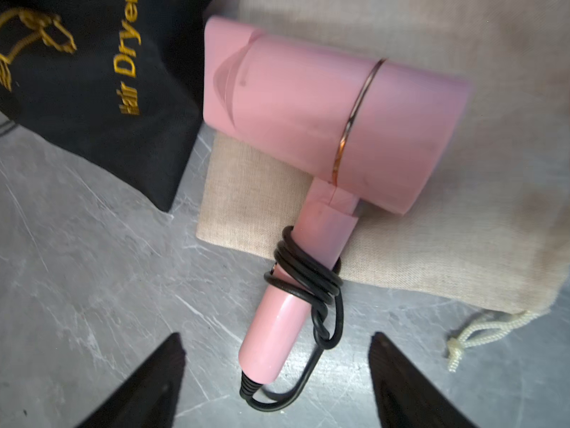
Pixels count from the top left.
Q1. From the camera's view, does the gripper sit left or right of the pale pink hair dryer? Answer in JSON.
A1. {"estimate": "left"}

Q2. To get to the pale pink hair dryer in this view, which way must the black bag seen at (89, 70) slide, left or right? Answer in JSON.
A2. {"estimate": "right"}

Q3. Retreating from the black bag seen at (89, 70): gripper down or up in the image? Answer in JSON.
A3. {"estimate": "down"}

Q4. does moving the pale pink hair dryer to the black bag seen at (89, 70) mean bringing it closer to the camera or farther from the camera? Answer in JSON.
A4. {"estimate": "farther"}

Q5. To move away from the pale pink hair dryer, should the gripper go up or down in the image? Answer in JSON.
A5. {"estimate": "down"}

